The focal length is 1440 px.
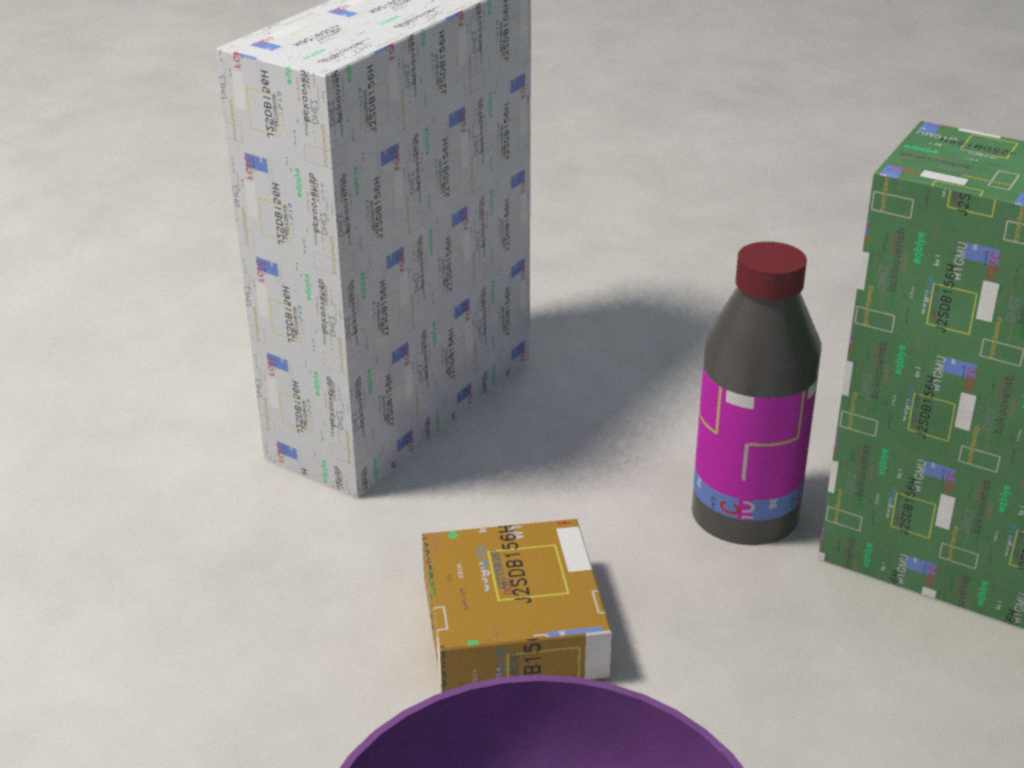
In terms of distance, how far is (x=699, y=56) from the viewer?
4.065ft

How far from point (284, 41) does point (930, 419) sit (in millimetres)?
322

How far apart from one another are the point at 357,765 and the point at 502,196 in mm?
345

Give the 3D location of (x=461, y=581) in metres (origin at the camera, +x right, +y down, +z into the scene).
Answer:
(-0.022, 0.085, 0.622)

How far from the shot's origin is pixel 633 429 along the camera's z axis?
0.766m

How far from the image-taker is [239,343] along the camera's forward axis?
84.1 cm

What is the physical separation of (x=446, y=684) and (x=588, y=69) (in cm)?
73.5

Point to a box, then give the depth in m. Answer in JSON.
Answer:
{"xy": [514, 603], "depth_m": 0.610}

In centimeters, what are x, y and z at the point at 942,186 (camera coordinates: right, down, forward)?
(16.6, -7.6, 55.7)

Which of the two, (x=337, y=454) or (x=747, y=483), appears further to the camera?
(x=337, y=454)

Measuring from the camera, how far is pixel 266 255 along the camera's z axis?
0.670 m

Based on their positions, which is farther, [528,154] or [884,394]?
[528,154]

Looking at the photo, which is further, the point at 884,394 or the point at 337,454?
the point at 337,454

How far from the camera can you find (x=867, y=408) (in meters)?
0.622

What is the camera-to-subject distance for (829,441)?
75.6 cm

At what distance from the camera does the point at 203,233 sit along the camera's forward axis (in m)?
0.960

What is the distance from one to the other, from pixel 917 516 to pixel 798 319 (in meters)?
0.101

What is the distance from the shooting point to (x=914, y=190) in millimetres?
563
